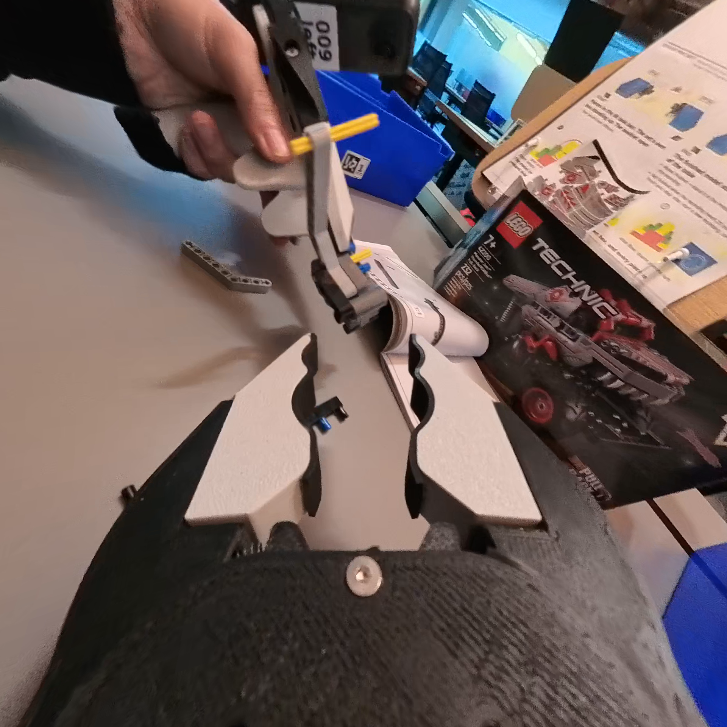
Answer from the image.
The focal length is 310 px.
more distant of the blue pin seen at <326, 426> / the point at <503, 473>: the blue pin seen at <326, 426>
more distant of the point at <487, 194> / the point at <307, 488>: the point at <487, 194>
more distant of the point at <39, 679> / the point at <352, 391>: the point at <352, 391>
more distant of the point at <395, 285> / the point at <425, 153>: the point at <425, 153>
